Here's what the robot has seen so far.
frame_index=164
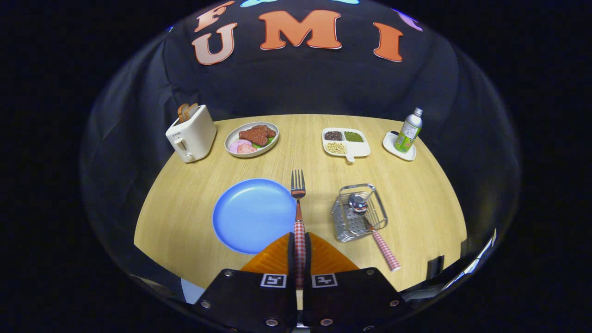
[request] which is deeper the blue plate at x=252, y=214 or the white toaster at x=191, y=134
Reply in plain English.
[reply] The white toaster lies farther out.
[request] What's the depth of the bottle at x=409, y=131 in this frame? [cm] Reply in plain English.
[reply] Its depth is about 36.4 centimetres.
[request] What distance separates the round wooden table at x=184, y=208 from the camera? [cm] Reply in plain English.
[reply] The depth is 33.2 centimetres.
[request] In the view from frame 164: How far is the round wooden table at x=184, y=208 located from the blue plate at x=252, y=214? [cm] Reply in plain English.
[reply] ~22.5 centimetres
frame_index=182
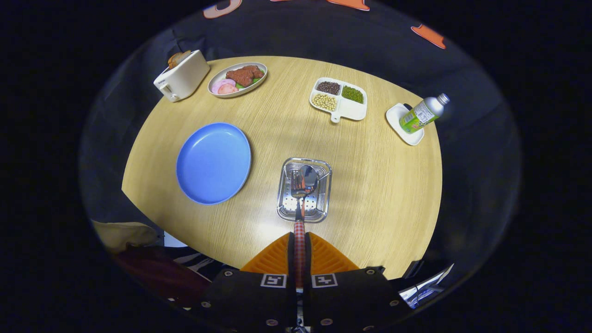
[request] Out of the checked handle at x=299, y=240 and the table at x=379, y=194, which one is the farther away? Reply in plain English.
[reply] The table lies farther out.
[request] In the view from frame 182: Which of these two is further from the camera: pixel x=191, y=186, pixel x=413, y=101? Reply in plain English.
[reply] Pixel x=413, y=101 is further.
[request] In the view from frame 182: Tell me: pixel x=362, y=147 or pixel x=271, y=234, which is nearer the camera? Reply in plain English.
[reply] It's pixel x=271, y=234.
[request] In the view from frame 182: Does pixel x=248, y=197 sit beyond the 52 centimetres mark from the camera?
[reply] No
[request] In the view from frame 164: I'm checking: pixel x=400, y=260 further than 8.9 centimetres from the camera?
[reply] Yes
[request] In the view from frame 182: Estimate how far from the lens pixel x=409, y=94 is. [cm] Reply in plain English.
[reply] It's roughly 38.5 centimetres from the lens.
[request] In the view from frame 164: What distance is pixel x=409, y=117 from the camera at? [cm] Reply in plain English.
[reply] It's roughly 34.2 centimetres from the lens.
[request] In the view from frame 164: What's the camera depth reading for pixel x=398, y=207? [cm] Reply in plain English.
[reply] 31.2 centimetres, roughly.
